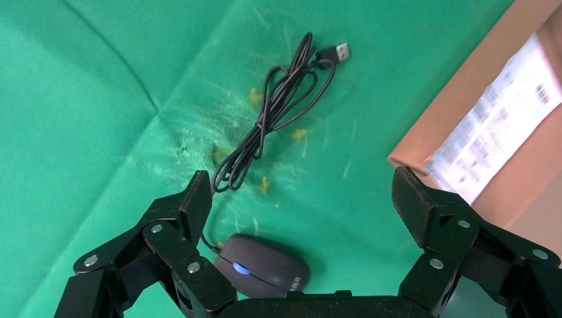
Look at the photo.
Does pixel (517, 27) lie beyond 10 cm of the camera? Answer in JSON. -> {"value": true}
Does pixel (342, 228) lie beyond 50 cm of the camera? Answer in JSON. -> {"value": false}
Does pixel (92, 178) lie beyond 30 cm of the camera? Answer in JSON. -> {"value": false}
Does pixel (307, 236) lie beyond 80 cm of the camera? Answer in JSON. -> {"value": false}
Does pixel (167, 128) lie beyond 50 cm of the camera? Answer in JSON. -> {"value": false}
Does pixel (466, 93) lie beyond 50 cm of the camera? Answer in JSON. -> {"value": false}
Give me the range from the camera to pixel (15, 251). Answer in cm. Answer in JSON. -> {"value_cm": 23.3}
